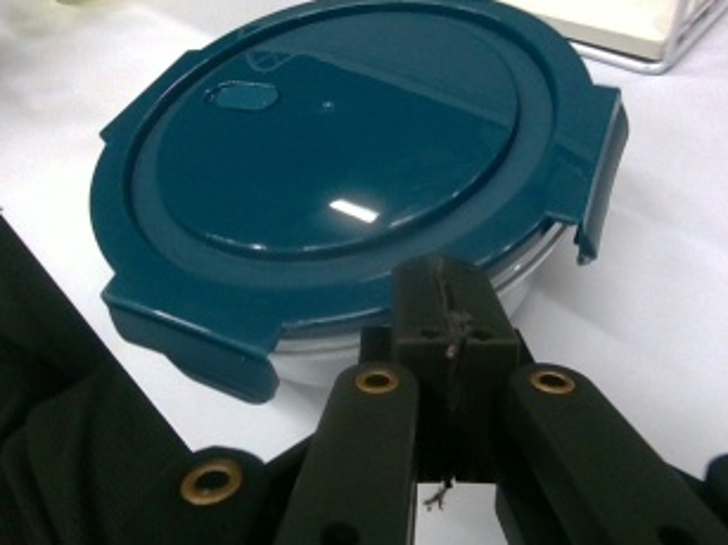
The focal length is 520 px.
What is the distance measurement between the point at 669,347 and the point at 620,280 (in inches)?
1.11

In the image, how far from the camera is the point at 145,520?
0.05 m

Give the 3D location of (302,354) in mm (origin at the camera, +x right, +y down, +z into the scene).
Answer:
(-12, 16, 98)

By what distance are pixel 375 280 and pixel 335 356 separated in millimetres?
17

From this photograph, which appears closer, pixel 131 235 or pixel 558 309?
pixel 131 235

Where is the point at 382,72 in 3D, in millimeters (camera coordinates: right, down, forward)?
(6, -65, 166)

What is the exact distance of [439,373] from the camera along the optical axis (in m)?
0.08

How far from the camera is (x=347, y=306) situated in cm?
9.8

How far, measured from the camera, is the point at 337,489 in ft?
0.18

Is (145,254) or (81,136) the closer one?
(145,254)

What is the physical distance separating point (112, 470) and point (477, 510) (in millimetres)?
186

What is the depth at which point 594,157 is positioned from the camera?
109 mm

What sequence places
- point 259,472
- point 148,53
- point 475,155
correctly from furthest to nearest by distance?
1. point 148,53
2. point 475,155
3. point 259,472

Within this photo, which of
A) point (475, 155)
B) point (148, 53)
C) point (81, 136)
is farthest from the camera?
point (148, 53)

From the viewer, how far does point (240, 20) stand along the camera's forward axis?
35.2cm

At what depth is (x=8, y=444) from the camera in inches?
10.26

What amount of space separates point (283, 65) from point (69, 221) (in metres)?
0.15

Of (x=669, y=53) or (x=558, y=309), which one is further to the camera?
(x=669, y=53)

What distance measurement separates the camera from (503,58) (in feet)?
0.53

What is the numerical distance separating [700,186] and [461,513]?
153 mm

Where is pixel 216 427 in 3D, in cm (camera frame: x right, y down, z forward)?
(-4.9, 5.2, 17.5)

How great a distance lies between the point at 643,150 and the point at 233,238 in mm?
178

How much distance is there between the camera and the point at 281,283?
0.352 ft
